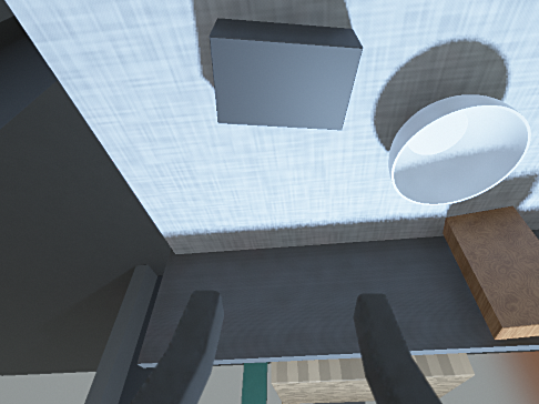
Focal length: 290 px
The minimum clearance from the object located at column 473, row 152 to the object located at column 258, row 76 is 2.3 in.
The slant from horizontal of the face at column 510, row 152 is 82 deg.
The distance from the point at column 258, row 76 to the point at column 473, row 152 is 10.4 in.
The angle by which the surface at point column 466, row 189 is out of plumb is 6 deg.
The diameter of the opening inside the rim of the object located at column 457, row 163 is 4.9 in.
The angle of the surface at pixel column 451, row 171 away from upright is 36 deg.
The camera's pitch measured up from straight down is 48 deg.
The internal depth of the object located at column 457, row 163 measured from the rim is 2.1 in.
